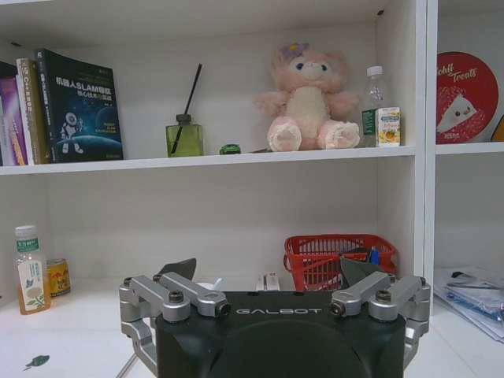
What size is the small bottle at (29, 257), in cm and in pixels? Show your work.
Real size ~ 20.5 cm
Opposite edges: (26, 226), (36, 312)
Size in the image = sqrt((36 - 26)**2 + (312 - 226)**2) = 87 px
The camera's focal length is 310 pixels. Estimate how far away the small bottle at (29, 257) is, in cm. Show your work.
Depth = focal length * real size / size in the image = 310 * 20.5 / 87 = 73.0 cm
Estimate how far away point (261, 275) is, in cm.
89.3
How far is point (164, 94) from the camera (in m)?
0.860
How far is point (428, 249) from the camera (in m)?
0.614
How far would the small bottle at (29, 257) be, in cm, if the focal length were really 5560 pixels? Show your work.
Depth = focal length * real size / size in the image = 5560 * 20.5 / 87 = 1310.1 cm
